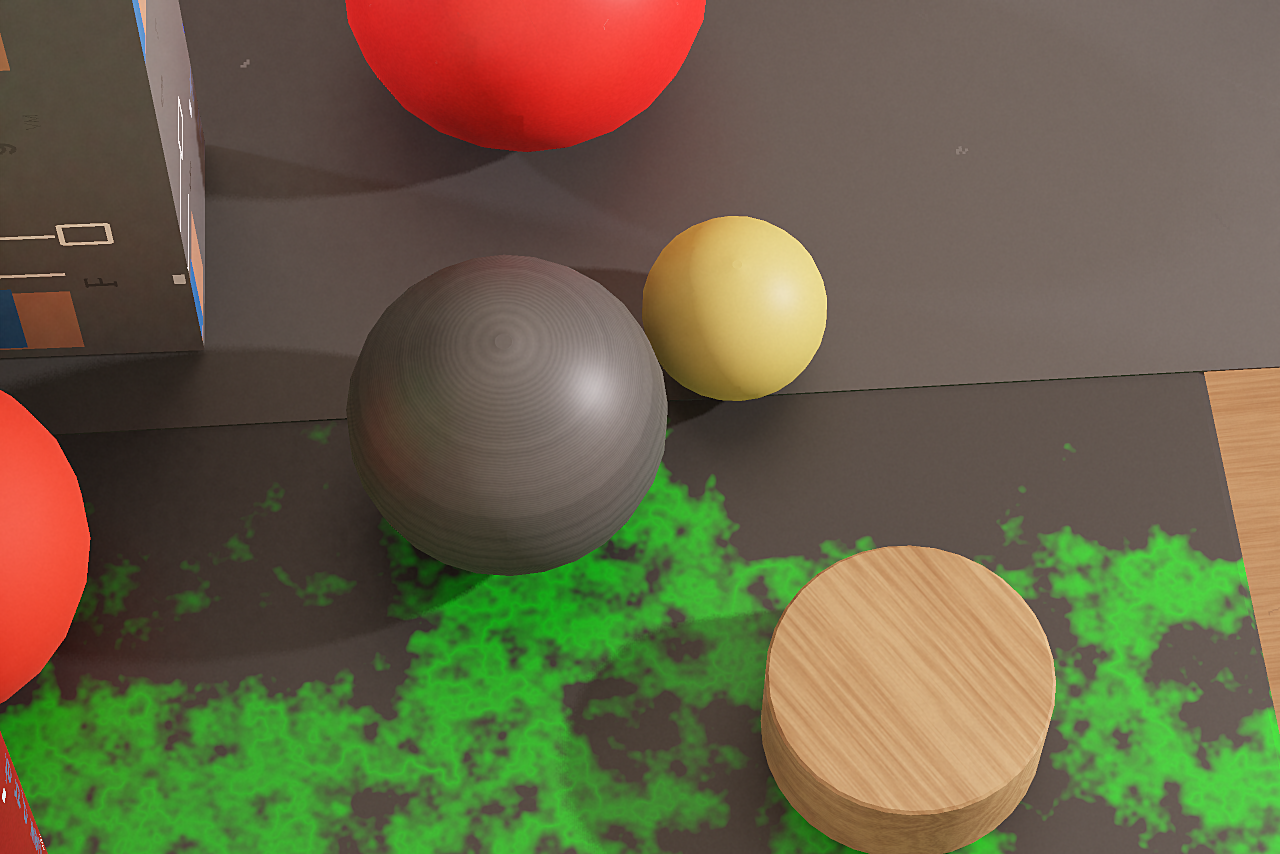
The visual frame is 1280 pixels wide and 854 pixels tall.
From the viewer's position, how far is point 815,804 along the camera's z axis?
782 millimetres

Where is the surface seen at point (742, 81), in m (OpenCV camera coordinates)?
(0.023, -0.079, 0.872)

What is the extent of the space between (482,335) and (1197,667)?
170mm

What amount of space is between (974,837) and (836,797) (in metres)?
0.036

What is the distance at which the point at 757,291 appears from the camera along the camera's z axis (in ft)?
2.639

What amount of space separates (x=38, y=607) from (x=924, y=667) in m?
0.179

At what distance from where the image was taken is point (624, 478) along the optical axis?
0.778 m

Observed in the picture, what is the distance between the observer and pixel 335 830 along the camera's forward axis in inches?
31.20

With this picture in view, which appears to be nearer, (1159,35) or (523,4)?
(523,4)

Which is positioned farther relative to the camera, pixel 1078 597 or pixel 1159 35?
pixel 1159 35

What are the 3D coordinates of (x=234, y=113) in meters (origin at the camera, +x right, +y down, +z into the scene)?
(-0.092, -0.071, 0.867)

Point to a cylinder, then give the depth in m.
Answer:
(906, 701), 0.777 m

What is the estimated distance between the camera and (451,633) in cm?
81.2

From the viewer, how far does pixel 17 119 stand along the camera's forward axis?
0.748 metres

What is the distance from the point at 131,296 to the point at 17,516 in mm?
75

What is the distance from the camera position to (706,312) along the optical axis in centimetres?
80.5

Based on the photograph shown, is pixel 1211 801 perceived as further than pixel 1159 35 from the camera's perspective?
No

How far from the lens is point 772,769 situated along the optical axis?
79.6cm
